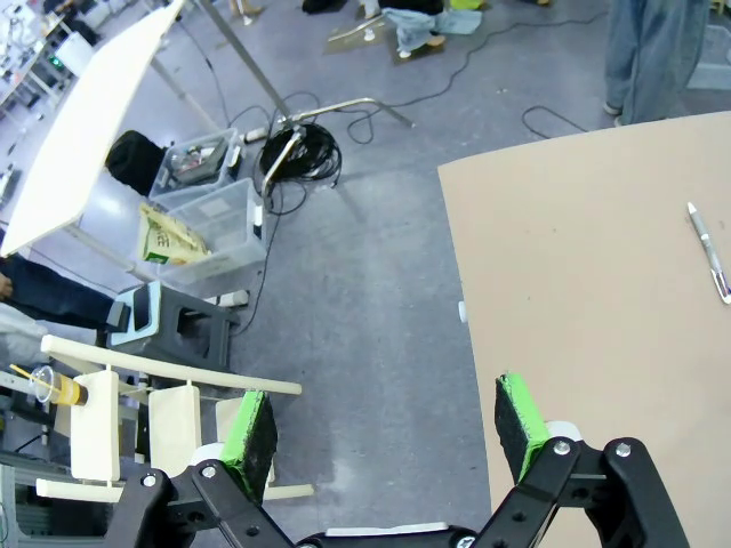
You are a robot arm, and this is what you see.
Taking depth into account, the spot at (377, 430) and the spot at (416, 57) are 1.81 metres apart.
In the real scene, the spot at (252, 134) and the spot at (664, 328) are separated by 2.15 metres, point to point.
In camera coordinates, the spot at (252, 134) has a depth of 2.12 metres.
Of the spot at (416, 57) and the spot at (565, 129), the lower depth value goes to the spot at (565, 129).
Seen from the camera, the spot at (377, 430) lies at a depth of 1.32 metres.
